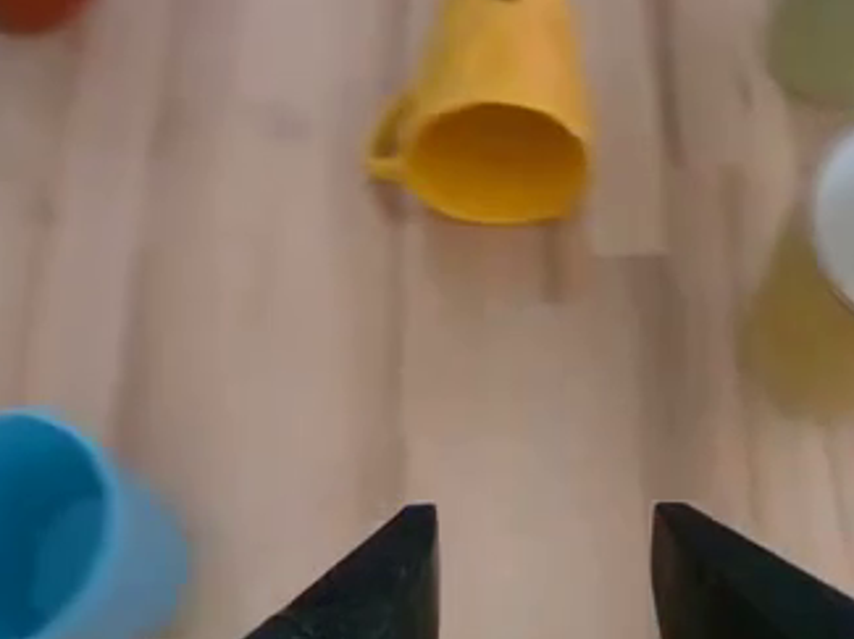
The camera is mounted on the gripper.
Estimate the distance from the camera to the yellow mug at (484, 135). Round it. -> The yellow mug at (484, 135) sits about 42 cm away.
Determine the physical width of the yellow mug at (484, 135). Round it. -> roughly 8 cm
